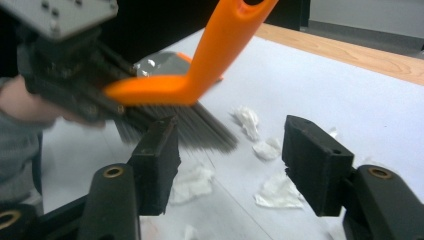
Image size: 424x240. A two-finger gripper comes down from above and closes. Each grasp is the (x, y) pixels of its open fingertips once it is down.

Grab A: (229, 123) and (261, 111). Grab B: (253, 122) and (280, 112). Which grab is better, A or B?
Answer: A

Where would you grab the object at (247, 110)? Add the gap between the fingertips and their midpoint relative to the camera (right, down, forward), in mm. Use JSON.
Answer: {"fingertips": [[236, 129], [264, 117]], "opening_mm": 46, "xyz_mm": [56, 6, 312]}

